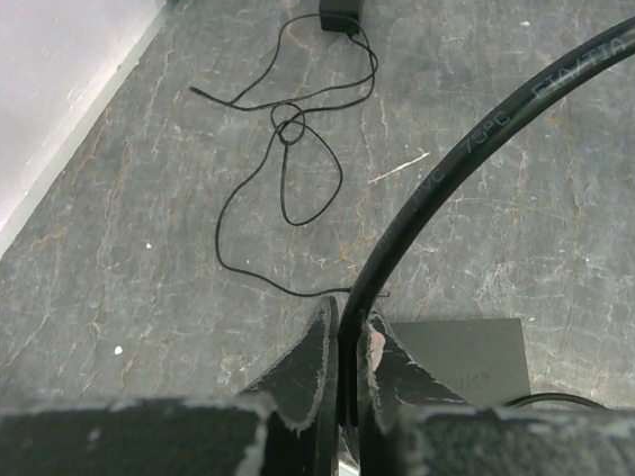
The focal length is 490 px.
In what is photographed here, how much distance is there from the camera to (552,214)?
0.45 meters

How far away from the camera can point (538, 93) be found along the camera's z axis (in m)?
0.08

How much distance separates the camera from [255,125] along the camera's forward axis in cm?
51.0

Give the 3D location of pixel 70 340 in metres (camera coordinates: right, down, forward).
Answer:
(-0.219, 0.092, 0.449)

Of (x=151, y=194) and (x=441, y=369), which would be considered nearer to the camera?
(x=441, y=369)

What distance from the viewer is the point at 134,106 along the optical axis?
0.53 meters

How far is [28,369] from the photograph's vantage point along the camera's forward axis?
1.453 feet

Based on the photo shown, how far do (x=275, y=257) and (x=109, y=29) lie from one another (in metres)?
0.31

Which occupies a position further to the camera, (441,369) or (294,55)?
(294,55)

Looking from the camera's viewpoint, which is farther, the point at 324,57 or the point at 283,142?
the point at 324,57

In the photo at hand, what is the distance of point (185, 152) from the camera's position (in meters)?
0.51

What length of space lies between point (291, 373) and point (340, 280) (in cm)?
36.0

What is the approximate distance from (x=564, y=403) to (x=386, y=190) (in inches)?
9.67

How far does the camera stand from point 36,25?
0.46 m

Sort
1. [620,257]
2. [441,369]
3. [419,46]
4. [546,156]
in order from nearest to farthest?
[441,369], [620,257], [546,156], [419,46]

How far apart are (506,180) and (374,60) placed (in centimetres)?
19.3

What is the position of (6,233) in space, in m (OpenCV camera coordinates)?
(-0.299, -0.004, 0.490)

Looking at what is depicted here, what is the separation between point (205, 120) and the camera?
0.52 m

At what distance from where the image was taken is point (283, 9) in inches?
22.03

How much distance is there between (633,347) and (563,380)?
0.07 m

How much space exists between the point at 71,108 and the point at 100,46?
0.07m

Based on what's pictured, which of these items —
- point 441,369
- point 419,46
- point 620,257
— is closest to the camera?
point 441,369

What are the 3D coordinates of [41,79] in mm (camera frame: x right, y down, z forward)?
(-263, -152, 486)
